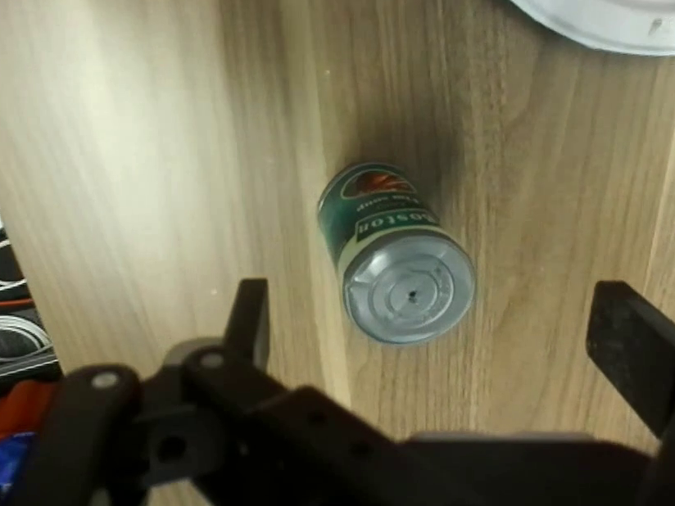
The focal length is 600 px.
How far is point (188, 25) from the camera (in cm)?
21.2
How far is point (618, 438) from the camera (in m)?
0.354
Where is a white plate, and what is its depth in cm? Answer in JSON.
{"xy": [598, 14], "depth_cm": 21.2}
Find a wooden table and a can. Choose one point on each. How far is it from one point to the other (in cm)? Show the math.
Wooden table: pixel (143, 108), depth ≈ 22.4 cm
Can: pixel (398, 255), depth ≈ 19.3 cm
Difference in the image plane ≈ 10.5 cm
Depth difference = 22.4 - 19.3 = 3.1 cm
Straight-line distance = √(difference in the image plane² + depth difference²) = √(10.5² + 3.1²) = 10.9 cm
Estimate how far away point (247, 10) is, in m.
0.213
